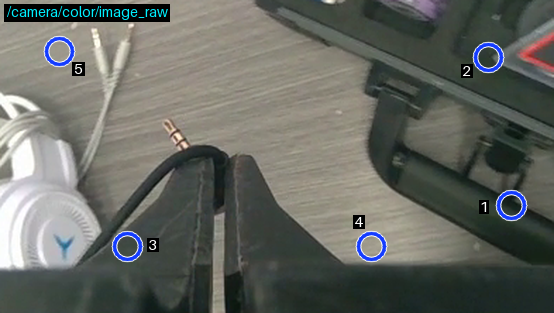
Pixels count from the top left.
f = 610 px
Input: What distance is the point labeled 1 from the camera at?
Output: Roughly 0.319 metres
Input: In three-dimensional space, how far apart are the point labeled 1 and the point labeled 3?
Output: Roughly 0.269 metres
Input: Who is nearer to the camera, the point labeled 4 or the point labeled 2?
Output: The point labeled 2
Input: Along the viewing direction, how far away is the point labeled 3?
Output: Roughly 0.088 metres
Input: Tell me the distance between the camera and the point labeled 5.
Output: Roughly 0.465 metres
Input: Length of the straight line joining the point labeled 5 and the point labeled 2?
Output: Roughly 0.321 metres
